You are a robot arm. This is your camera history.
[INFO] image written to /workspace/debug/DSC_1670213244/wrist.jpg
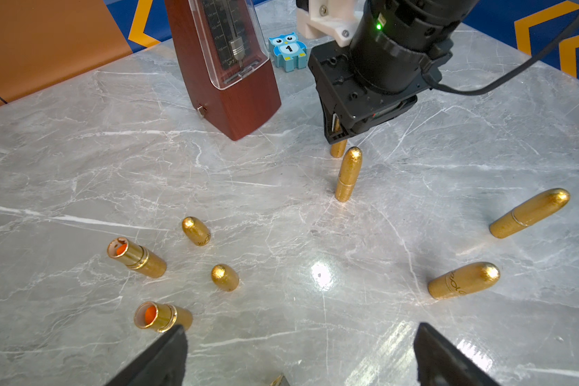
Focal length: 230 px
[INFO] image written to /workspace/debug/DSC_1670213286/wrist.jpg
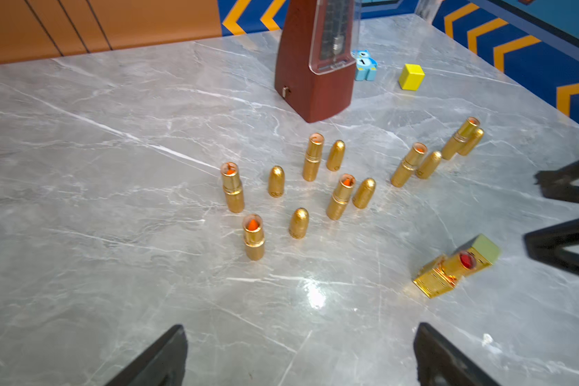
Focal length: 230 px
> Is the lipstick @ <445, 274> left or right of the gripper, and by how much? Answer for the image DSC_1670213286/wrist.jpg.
128 mm to the right.
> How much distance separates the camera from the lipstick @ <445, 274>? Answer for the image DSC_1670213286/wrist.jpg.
209 mm.
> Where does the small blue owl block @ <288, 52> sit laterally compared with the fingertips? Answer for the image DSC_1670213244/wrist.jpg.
22 mm to the left.
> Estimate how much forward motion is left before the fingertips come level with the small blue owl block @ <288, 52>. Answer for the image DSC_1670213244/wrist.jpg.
370 mm.
